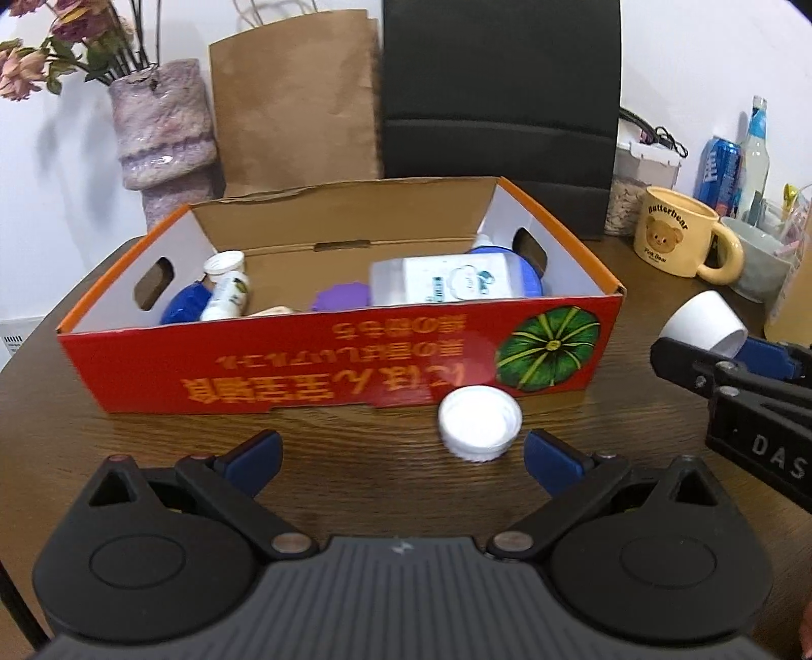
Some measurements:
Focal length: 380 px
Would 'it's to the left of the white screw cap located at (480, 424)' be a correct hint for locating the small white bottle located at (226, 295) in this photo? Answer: yes
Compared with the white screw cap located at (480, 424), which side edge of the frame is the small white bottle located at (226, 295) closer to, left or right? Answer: left
